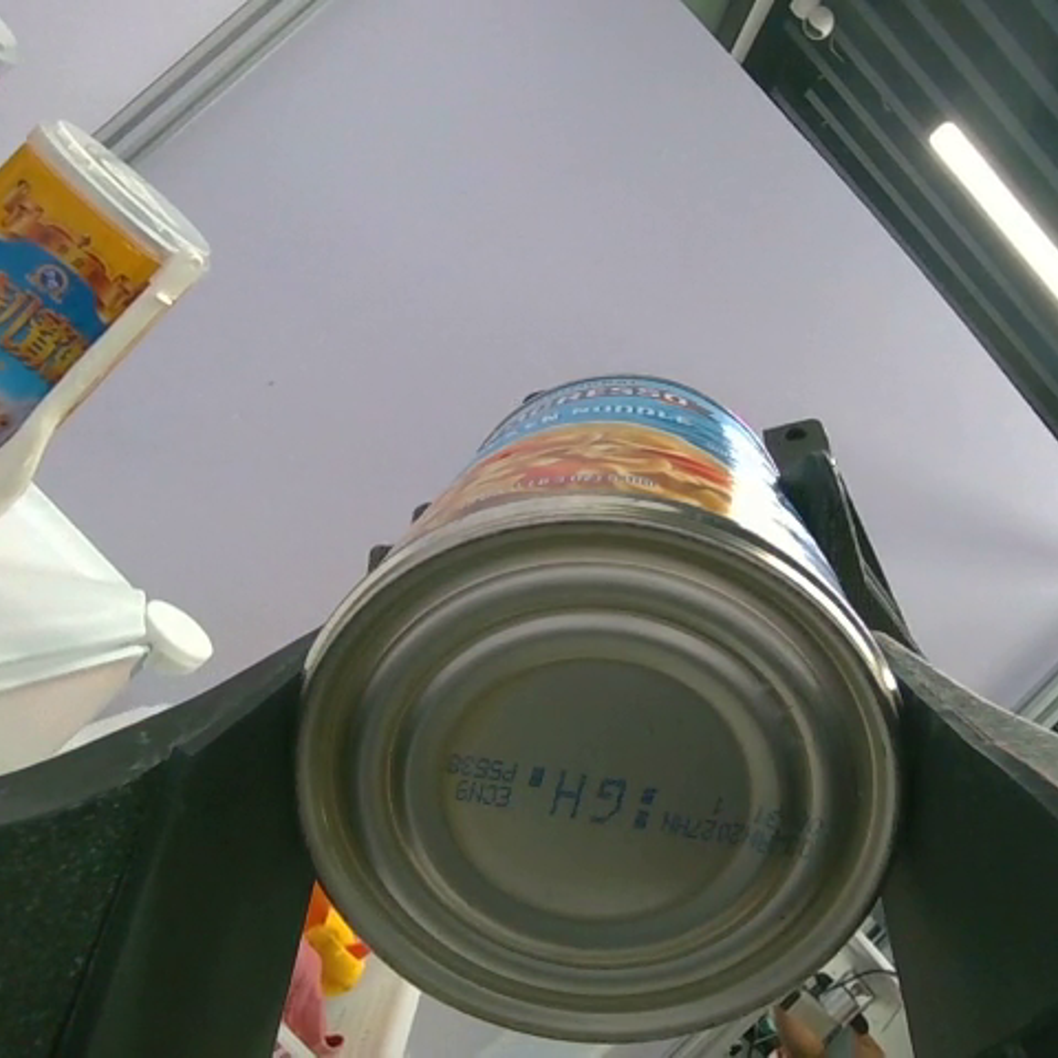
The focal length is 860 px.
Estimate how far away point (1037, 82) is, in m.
2.02
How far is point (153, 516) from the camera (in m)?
0.82
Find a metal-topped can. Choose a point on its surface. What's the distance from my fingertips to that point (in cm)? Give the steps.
Where the fingertips would meet: pixel (592, 647), depth ~ 14.9 cm
Metal-topped can: pixel (600, 781), depth ~ 10.9 cm
Forward = object depth - fingertip depth = 10.9 - 14.9 = -4.0 cm
Right of the fingertips ~ 0.2 cm
Down from the fingertips ~ 1.2 cm
Total distance = sqrt(forward**2 + right**2 + down**2) = sqrt((-4.0)**2 + 0.2**2 + 1.2**2) = 4.2 cm
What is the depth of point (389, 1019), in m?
0.73
